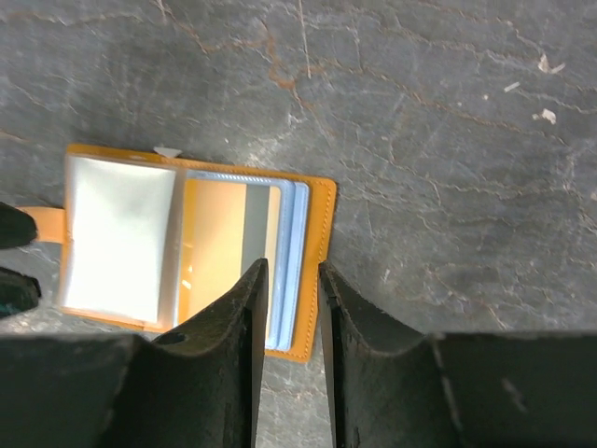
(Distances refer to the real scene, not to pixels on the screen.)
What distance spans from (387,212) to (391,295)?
0.046 m

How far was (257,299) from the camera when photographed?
4.24 inches

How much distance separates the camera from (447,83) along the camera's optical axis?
18.7 cm

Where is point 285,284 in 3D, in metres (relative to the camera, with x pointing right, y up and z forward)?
(-0.006, -0.032, 0.200)

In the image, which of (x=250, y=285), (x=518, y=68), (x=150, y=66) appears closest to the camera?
(x=250, y=285)

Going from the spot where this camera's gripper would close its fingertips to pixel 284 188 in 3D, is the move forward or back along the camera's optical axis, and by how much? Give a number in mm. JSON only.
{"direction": "forward", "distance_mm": 47}

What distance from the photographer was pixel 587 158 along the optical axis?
180 mm

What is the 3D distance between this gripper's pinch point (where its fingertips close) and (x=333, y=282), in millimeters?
37

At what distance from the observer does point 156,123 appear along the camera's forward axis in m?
0.212

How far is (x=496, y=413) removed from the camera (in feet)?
0.097

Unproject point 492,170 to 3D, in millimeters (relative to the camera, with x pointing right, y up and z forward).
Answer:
(101, 28, 187)

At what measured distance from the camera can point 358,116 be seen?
0.195 metres

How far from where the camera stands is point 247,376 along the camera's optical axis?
0.089 m

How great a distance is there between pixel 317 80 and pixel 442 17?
2.75 inches

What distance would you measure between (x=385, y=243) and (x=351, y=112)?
2.86 inches

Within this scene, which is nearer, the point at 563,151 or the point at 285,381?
the point at 563,151

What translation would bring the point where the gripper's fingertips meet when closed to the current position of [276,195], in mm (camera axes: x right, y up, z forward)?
(-9, 34, 48)

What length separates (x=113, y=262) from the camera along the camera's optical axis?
21.1 cm

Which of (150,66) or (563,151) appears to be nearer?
(563,151)

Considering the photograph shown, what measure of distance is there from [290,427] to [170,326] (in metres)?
0.094

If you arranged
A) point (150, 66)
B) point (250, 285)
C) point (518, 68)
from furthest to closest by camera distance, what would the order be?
point (150, 66)
point (518, 68)
point (250, 285)

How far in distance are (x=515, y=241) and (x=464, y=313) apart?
0.046 meters

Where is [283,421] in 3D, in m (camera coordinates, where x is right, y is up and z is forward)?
(-0.008, -0.117, 0.217)

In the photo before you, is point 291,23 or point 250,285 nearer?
point 250,285

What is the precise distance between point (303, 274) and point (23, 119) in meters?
0.198

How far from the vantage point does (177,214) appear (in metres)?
0.208

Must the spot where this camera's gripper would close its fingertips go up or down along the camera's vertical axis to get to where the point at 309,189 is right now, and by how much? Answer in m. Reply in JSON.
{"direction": "up", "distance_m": 0.037}
